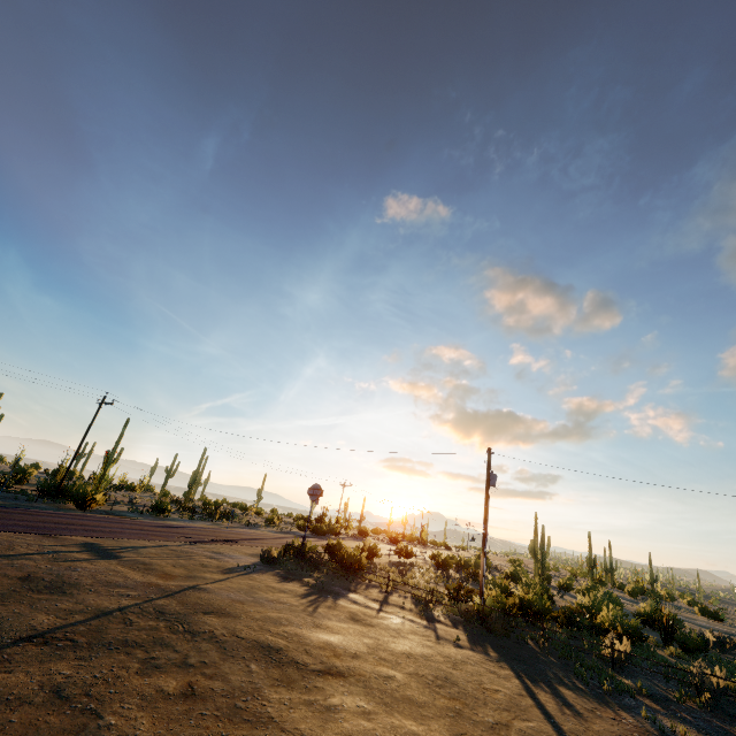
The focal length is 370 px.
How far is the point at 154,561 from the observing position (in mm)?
14898

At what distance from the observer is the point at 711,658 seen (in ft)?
64.2

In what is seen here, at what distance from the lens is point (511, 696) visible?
30.8 ft

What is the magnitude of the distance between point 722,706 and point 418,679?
1183 cm

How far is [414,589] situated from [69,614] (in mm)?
18692

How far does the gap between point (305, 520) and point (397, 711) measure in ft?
233

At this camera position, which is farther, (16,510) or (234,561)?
(16,510)

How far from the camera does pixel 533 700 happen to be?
30.9 feet

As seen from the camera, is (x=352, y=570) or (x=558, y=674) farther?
(x=352, y=570)

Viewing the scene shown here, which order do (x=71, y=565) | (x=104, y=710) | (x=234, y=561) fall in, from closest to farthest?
(x=104, y=710) → (x=71, y=565) → (x=234, y=561)

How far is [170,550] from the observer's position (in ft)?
59.3

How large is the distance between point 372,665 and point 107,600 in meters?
7.19

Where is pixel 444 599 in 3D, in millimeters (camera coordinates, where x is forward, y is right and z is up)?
(20484, 4257, -12899)

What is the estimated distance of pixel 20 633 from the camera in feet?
23.9

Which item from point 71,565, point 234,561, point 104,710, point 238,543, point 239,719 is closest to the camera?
point 104,710

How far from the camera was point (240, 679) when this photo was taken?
731 centimetres

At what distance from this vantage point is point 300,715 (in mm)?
6504

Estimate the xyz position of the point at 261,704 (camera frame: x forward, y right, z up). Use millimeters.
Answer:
(6594, -1906, -6027)

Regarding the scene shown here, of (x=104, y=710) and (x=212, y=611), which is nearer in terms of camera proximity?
(x=104, y=710)

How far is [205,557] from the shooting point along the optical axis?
60.0ft

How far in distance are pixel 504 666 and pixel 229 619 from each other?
8.64 m

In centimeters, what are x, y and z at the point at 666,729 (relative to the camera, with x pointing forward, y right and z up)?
(938, 761, -922)

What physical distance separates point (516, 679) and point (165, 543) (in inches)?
695
